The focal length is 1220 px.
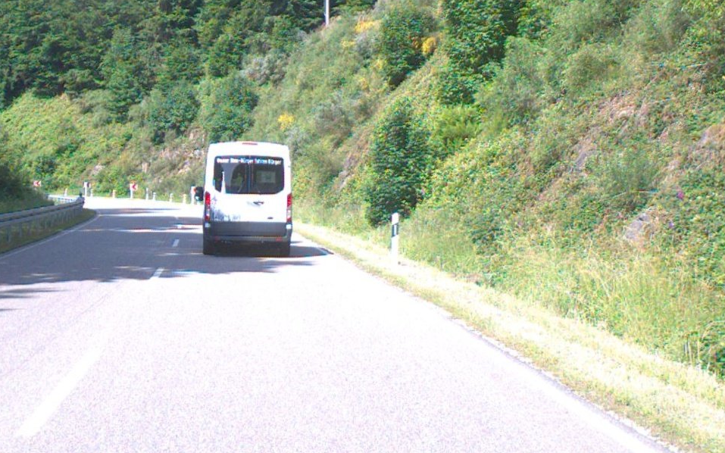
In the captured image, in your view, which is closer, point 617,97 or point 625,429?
point 625,429

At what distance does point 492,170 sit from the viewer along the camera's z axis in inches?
1298

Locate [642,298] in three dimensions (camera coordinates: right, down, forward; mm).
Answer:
(3601, 882, 16017)

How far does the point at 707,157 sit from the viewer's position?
72.6 feet

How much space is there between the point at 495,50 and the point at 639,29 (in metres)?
17.2

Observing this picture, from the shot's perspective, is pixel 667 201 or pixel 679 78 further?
pixel 679 78

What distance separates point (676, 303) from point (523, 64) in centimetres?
2573

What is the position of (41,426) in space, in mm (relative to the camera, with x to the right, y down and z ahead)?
(-2074, 1234, 7853)

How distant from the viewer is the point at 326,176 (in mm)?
61850

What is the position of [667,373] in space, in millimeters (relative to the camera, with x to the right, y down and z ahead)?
(2542, 1172, 10428)

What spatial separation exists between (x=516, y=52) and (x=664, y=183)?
19.0 meters

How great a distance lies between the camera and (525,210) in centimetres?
2709

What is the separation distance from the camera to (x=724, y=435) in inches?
315

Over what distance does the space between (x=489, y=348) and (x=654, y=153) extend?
425 inches

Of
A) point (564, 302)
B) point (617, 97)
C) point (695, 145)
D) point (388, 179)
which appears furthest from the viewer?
point (388, 179)

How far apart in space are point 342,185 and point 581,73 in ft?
90.8

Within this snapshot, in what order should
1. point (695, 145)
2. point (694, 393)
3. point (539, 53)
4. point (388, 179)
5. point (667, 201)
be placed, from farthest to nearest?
point (539, 53), point (388, 179), point (695, 145), point (667, 201), point (694, 393)

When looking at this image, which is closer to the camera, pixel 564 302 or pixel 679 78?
pixel 564 302

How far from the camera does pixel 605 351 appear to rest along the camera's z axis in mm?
11785

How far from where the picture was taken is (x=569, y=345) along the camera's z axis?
1173 centimetres

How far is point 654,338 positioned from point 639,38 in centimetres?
1766

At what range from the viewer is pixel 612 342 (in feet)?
41.3

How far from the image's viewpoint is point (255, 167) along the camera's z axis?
26501mm
